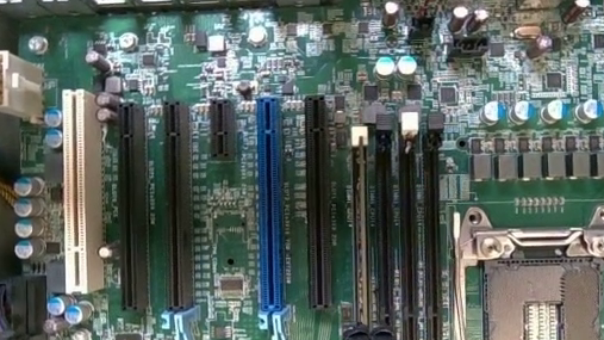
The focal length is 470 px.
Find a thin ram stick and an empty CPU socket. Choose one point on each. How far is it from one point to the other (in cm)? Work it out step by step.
Thin ram stick: at (362, 233), depth ≈ 20.2 cm
Empty CPU socket: at (543, 310), depth ≈ 20.1 cm
Difference across the image ≈ 8.5 cm
Depth difference = 20.2 - 20.1 = 0.1 cm
Total distance = sqrt(difference across the image^2 + depth difference^2) = sqrt(8.5^2 + 0.1^2) = 8.5 cm
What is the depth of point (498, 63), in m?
0.204
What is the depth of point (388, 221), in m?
0.201
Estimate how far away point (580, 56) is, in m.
0.203
